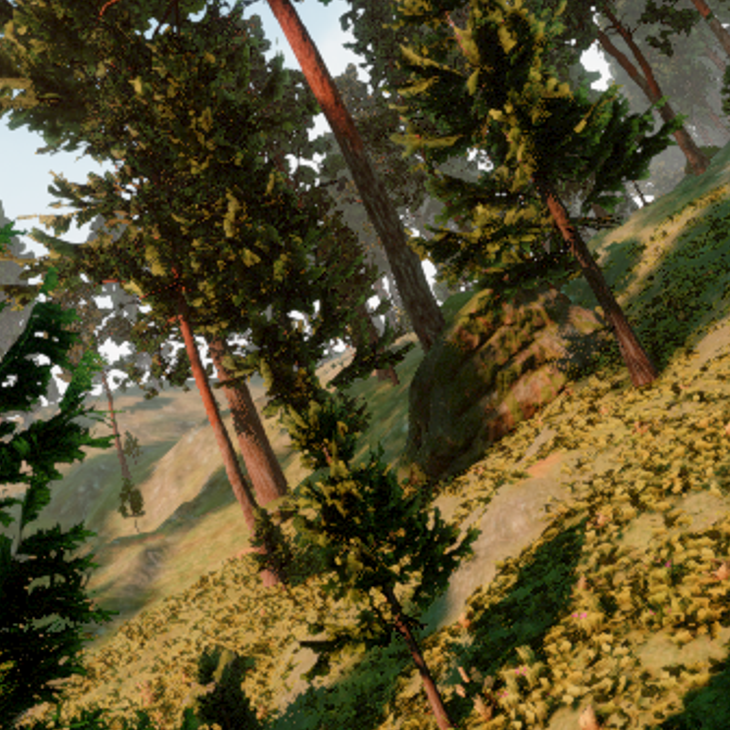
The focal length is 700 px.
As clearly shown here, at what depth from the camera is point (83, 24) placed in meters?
36.8

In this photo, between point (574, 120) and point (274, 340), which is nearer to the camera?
point (574, 120)

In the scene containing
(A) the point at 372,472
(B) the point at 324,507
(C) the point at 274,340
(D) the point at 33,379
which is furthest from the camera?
(C) the point at 274,340

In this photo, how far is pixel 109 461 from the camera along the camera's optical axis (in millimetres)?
75171

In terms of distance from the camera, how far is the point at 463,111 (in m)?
25.1

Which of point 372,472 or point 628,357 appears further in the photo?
point 628,357

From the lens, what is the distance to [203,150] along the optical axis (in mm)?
27685

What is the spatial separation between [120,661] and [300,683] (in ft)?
38.8

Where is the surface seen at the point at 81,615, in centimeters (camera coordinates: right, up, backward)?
(-150, -128, -373)

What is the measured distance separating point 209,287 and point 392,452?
55.3 ft

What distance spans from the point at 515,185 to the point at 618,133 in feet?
35.7

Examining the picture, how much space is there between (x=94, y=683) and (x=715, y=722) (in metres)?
27.1

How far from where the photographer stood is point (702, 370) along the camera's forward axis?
67.9 feet

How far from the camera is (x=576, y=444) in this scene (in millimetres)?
20749

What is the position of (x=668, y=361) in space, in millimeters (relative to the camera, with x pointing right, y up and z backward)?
(9380, 330, -23292)

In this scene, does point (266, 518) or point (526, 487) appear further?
point (266, 518)

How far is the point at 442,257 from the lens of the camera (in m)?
22.1

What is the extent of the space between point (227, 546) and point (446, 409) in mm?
16880

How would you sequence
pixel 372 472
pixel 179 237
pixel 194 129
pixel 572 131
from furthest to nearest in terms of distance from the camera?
pixel 179 237
pixel 194 129
pixel 572 131
pixel 372 472

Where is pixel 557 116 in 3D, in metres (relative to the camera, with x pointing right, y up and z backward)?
(5.48, 7.28, -19.90)

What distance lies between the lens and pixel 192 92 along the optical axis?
28.7 meters

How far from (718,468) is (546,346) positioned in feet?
49.8

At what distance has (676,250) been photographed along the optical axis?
31.4 meters
